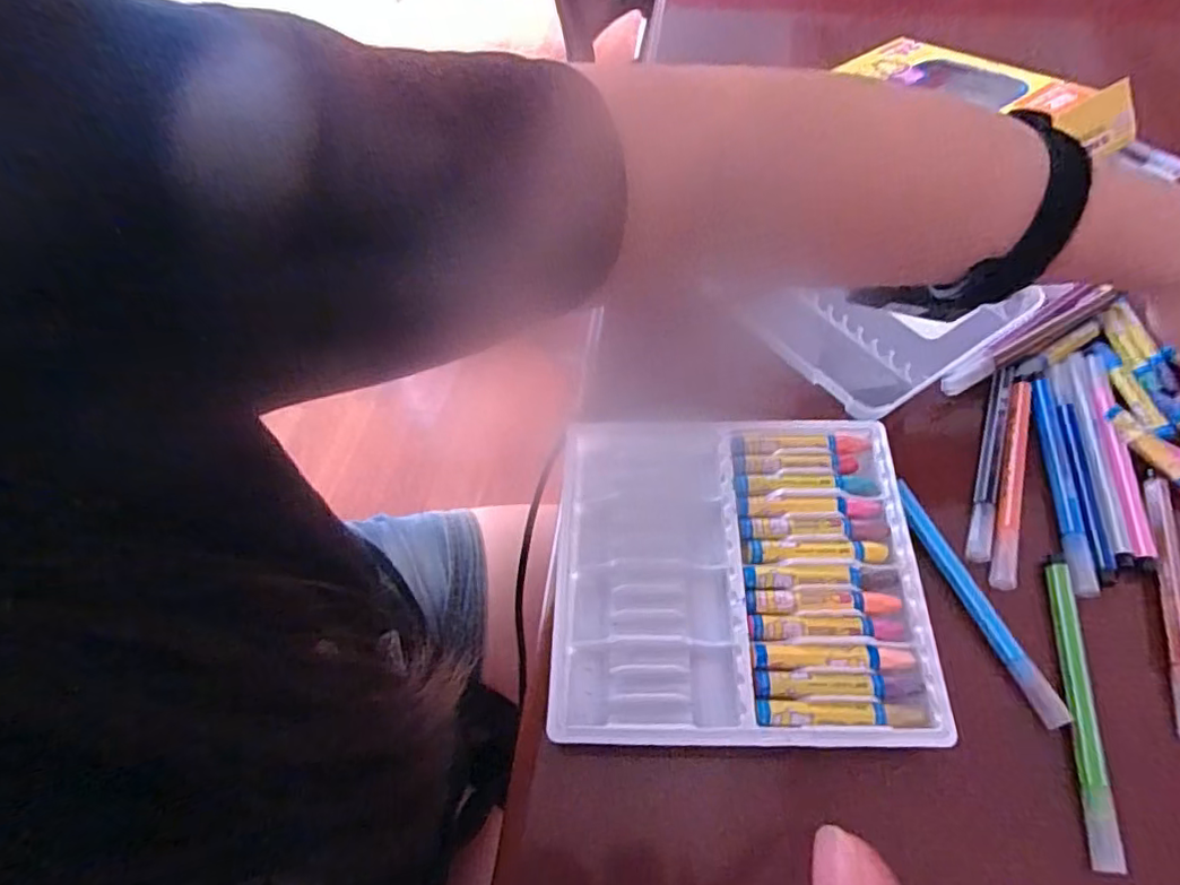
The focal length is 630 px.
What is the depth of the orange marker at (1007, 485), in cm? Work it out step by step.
Edge pixels: (1019, 380), (1002, 590)
Real size parallel to the image plane ≈ 11.1 cm
Apparent size = √((1019 − 1002)² + (590 − 380)²) = 211 px
Distance from the camera = focal length × real size ÷ apparent size = 630 × 11.1 ÷ 211 = 33.1 cm
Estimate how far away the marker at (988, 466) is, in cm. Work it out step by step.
Edge pixels: (1003, 368), (976, 564)
Real size parallel to the image plane ≈ 10.5 cm
Apparent size = √((1003 − 976)² + (564 − 368)²) = 198 px
Distance from the camera = focal length × real size ÷ apparent size = 630 × 10.5 ÷ 198 = 33.4 cm
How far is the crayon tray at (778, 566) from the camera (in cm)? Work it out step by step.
Edge pixels: (552, 590), (924, 590)
Real size parallel to the image plane ≈ 17.7 cm
Apparent size = 924 − 552 = 372 px
Distance from the camera = focal length × real size ÷ apparent size = 630 × 17.7 ÷ 372 = 30.0 cm
